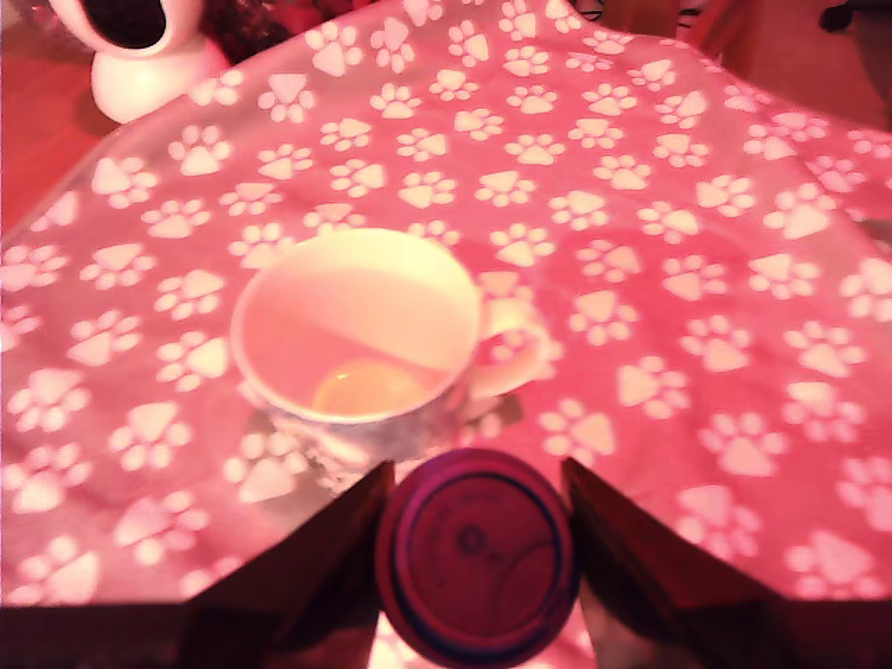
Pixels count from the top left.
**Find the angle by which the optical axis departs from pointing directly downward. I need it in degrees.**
37°.

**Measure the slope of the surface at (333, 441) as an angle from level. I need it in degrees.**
87°.

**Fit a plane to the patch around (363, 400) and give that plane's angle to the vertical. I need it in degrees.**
89°.

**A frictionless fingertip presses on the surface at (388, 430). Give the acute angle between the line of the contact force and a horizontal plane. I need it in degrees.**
3°.

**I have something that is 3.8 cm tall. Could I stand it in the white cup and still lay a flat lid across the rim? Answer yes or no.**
Yes.

